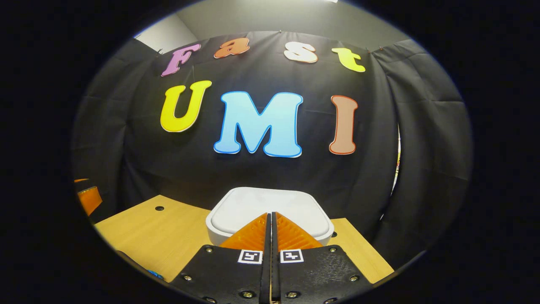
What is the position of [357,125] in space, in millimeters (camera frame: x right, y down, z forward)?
(401, -165, 523)

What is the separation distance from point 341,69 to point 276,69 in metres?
0.356

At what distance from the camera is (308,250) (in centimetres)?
6.7

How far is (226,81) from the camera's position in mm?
514

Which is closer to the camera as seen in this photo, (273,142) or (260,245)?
(260,245)

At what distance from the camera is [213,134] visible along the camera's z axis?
52.8 centimetres

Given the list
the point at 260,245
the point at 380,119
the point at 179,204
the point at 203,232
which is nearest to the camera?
the point at 260,245

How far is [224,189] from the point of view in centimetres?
56.7

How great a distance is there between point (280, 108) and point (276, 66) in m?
0.273

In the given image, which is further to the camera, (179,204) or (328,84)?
(179,204)

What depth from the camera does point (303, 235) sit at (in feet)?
0.319

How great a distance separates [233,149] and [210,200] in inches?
12.89

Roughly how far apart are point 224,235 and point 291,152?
419mm

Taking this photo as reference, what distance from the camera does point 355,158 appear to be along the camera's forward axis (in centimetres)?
54.7

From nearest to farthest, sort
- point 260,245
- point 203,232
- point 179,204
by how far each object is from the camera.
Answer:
point 260,245 → point 203,232 → point 179,204

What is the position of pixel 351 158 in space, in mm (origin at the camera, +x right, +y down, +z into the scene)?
(372, 13, 548)

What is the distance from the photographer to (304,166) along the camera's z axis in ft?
1.786

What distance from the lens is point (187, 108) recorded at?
0.516 m

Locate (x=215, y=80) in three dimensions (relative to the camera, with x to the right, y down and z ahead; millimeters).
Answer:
(-275, -424, 515)

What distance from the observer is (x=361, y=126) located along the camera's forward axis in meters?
0.523

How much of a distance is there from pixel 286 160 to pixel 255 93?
1.151 feet

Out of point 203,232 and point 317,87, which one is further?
point 317,87

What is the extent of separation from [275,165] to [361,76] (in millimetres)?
734
